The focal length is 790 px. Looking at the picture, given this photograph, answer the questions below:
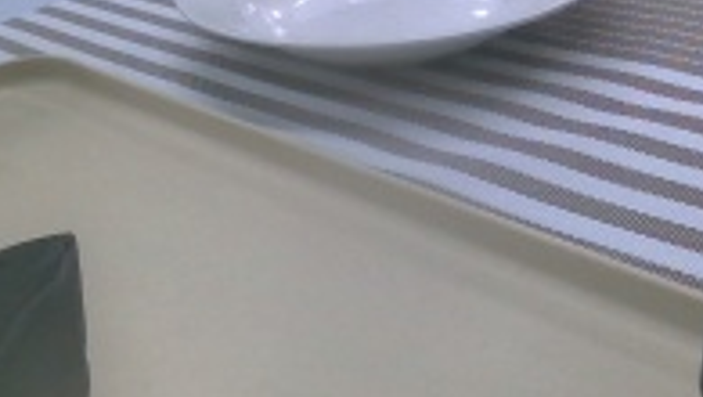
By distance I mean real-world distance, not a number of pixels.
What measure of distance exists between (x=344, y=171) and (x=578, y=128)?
9.6 cm

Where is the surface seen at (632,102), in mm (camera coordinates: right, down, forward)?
(110, -37, 314)

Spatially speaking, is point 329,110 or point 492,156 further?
point 329,110

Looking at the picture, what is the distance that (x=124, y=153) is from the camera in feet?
1.029

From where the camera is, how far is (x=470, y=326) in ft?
0.698

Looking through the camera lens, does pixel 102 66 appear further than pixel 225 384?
Yes

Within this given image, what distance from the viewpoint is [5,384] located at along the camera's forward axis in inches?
2.75

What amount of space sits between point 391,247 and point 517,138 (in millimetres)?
83

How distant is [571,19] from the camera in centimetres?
39.0

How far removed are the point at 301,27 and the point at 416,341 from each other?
230 millimetres

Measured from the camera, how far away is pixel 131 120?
0.338 m

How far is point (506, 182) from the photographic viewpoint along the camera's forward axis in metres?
0.276

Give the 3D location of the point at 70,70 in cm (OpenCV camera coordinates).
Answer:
(-13.5, -6.1, 37.2)

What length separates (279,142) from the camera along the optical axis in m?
0.288

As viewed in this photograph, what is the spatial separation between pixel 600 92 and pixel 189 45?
0.209m

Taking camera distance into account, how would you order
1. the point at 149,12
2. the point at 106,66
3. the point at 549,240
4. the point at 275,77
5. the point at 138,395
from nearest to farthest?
the point at 138,395, the point at 549,240, the point at 275,77, the point at 106,66, the point at 149,12

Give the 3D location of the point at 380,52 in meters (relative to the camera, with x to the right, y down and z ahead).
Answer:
(0.011, -0.058, 0.313)

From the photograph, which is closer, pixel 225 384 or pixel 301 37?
pixel 225 384

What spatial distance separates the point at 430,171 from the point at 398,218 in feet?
0.125

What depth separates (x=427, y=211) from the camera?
0.250m

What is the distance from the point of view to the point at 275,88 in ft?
1.171

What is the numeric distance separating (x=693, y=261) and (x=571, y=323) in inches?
1.93

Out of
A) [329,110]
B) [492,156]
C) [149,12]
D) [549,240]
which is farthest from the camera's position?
[149,12]
